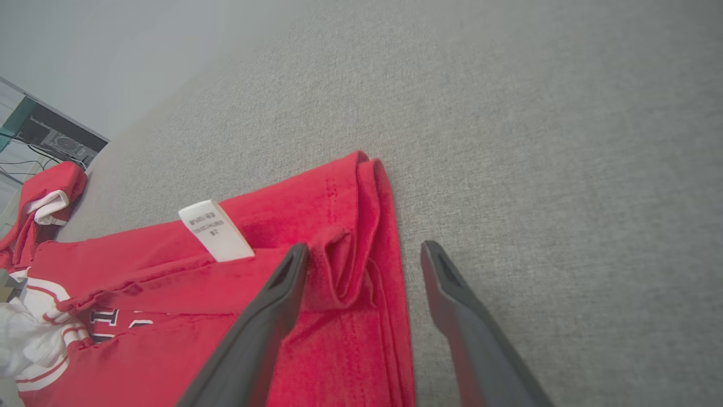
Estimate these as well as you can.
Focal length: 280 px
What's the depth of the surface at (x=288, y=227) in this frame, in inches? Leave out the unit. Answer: 5.4
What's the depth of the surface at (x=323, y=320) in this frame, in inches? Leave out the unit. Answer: 4.7
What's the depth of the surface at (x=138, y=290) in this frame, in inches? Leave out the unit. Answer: 7.1
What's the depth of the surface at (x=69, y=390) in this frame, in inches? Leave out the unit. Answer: 8.0
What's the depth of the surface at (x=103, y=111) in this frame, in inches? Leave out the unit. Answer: 33.5
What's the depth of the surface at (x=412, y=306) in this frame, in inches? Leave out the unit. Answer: 4.3
